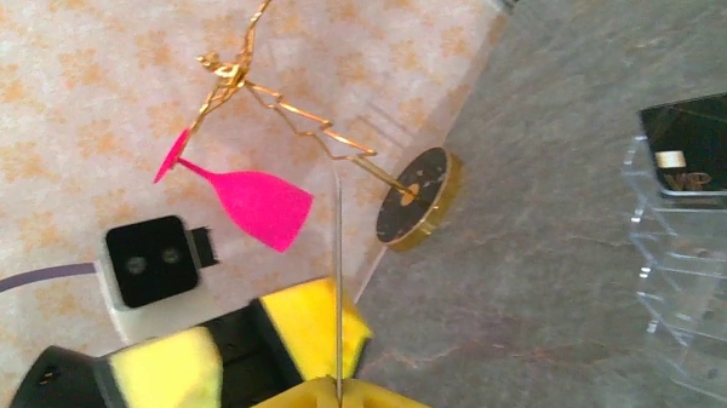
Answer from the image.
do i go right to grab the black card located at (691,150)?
yes
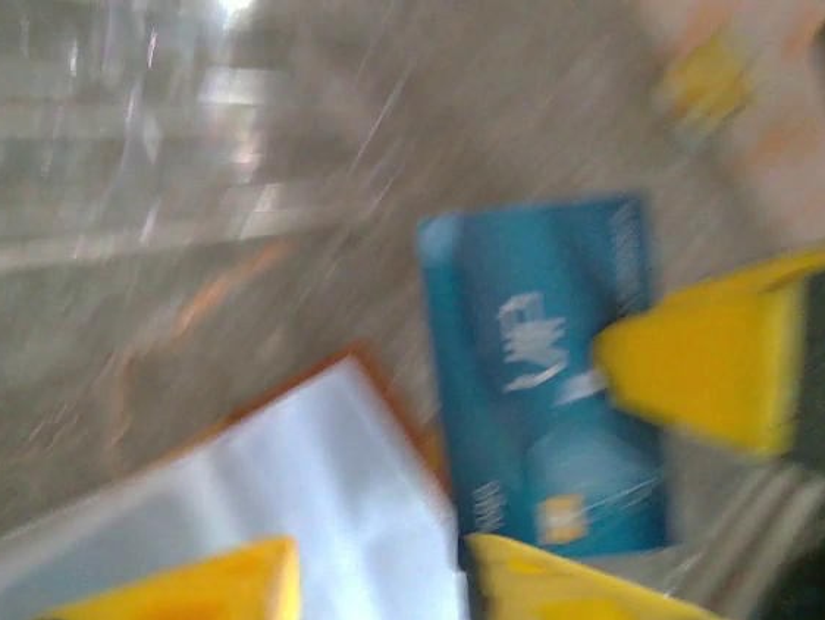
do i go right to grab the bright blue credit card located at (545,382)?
yes
